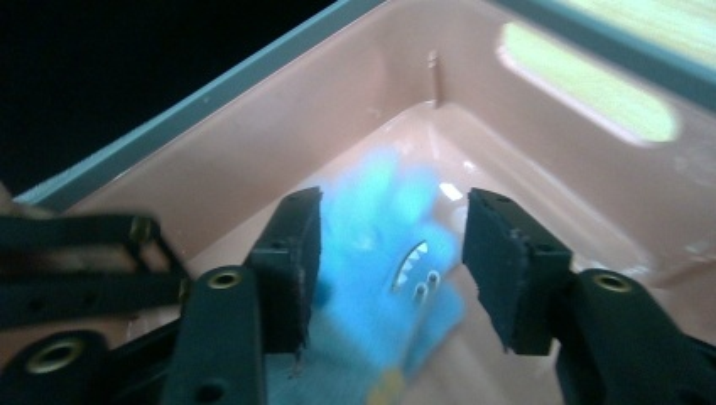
sensor-to-surface at x=330, y=377 distance: 171 millimeters.
the surface at x=205, y=129 depth estimate: 178 millimeters.
the surface at x=554, y=152 depth: 184 millimeters.
the surface at x=637, y=252 camera range: 169 millimeters.
measured depth of the surface at x=512, y=161: 207 millimeters.
